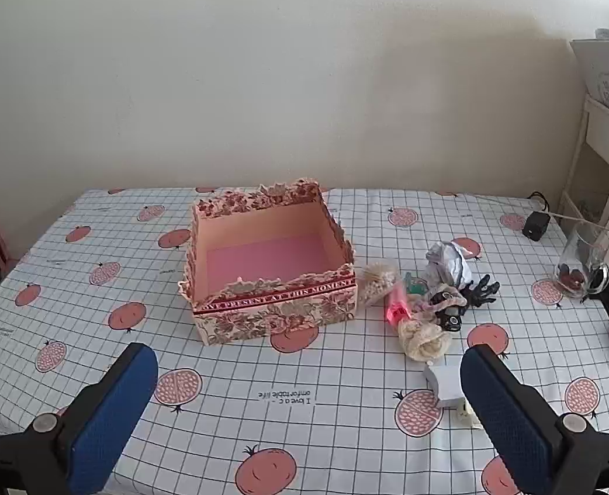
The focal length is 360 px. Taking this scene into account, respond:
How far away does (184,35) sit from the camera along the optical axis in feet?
2.317

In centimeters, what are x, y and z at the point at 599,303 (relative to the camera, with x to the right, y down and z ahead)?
(54.5, 10.6, 49.3)

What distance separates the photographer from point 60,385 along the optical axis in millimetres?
443

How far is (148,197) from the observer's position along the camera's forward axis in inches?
34.48

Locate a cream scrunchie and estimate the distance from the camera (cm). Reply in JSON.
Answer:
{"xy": [426, 339], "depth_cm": 45.4}

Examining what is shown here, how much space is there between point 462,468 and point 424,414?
0.294 ft

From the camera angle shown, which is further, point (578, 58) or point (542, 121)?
point (542, 121)

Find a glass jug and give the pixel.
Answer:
(581, 263)

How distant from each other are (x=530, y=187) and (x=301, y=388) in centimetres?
77.9

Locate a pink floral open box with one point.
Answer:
[271,272]

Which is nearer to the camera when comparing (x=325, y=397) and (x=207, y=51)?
(x=325, y=397)

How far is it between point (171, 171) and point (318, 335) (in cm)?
67.6

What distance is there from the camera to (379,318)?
20.97 inches

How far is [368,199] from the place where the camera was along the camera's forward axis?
79.5 centimetres

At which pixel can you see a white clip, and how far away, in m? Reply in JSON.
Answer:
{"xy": [443, 383], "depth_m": 0.408}

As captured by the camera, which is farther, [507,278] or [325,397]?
[507,278]

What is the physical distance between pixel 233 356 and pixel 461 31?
0.765 metres

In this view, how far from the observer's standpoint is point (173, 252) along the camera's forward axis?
688mm

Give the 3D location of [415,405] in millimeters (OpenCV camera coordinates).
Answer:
(141, 202, 413)

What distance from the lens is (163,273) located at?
64.2 centimetres

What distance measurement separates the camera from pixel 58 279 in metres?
0.641
